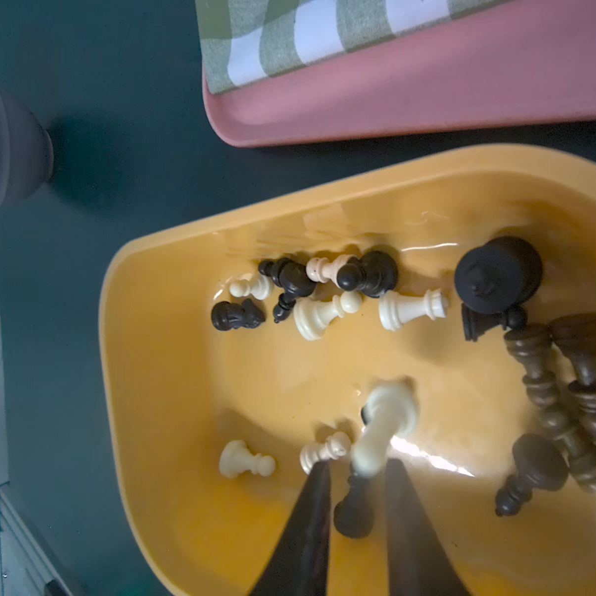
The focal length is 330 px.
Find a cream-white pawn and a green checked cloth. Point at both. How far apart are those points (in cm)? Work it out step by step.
Cream-white pawn: at (236, 460), depth: about 21.0 cm
Green checked cloth: at (262, 38), depth: about 17.2 cm
Offset in the image plane: about 22.2 cm
Depth offset = 21.0 - 17.2 = 3.8 cm
Total distance = sqrt(offset in the image plane^2 + depth offset^2) = sqrt(22.2^2 + 3.8^2) = 22.5 cm
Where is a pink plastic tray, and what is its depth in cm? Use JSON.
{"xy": [534, 60], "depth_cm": 12.1}
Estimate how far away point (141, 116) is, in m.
0.271
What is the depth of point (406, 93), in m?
0.146
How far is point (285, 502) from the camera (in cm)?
20.2
